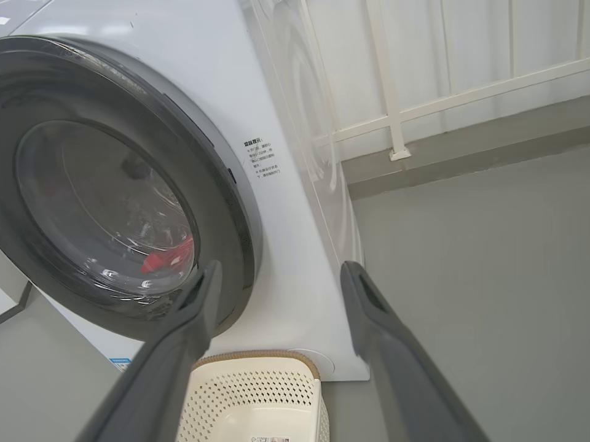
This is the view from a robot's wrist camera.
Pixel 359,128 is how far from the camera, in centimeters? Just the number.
132.1

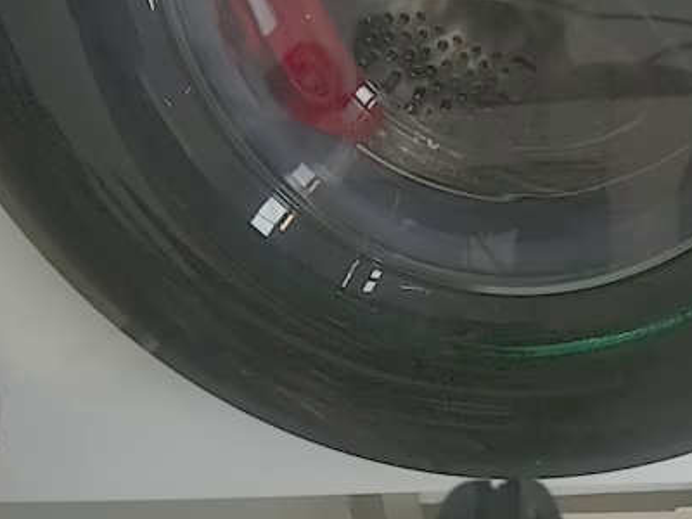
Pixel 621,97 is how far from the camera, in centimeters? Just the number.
43.6

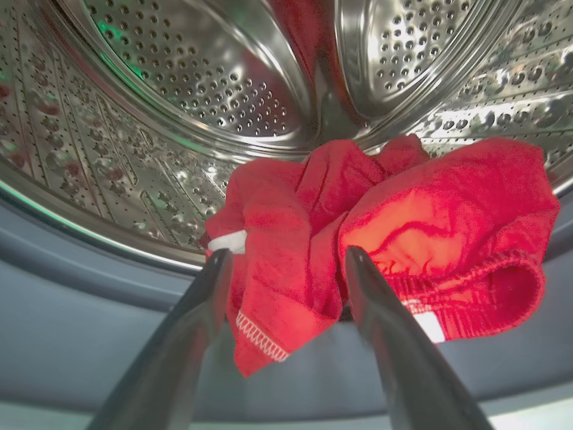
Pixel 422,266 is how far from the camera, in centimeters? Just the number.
12.4

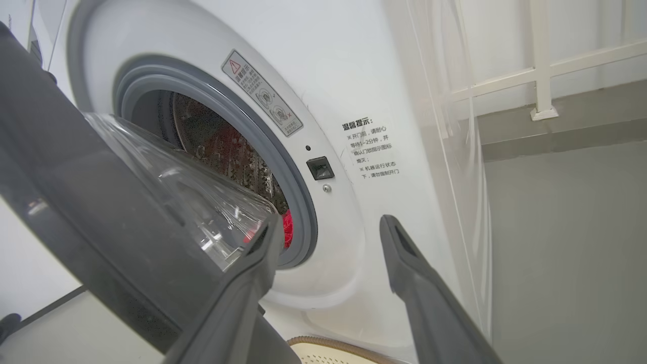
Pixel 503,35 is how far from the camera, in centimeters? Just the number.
90.3

